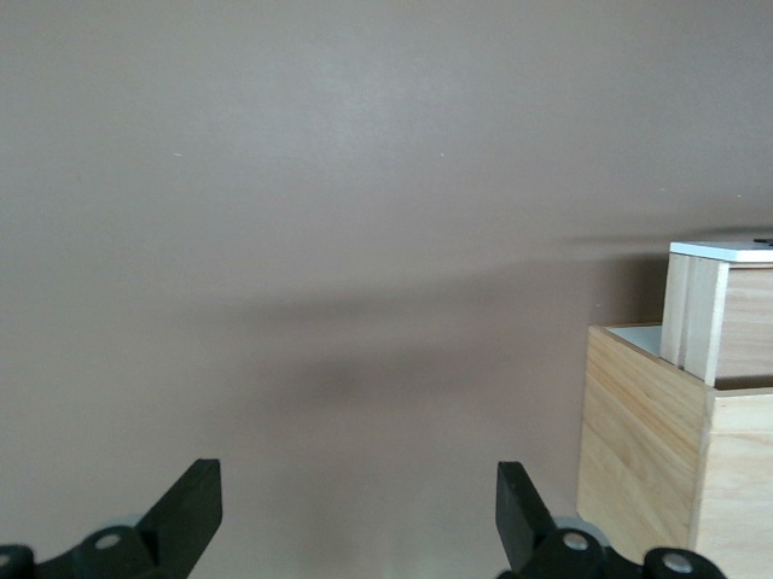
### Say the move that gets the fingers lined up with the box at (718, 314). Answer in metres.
0.279m right, then 0.027m up

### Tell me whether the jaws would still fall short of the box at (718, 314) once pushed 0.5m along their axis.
no

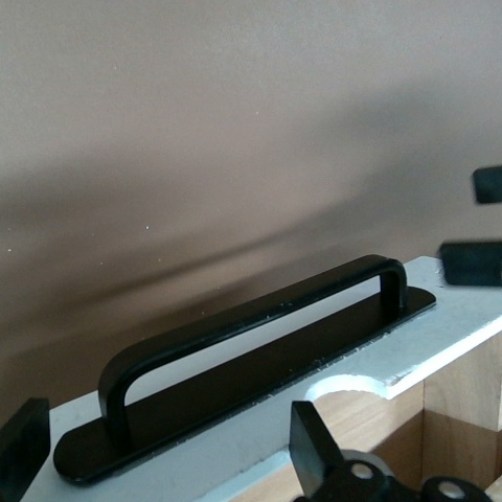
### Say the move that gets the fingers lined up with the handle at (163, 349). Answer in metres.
0.003m left, then 0.023m up

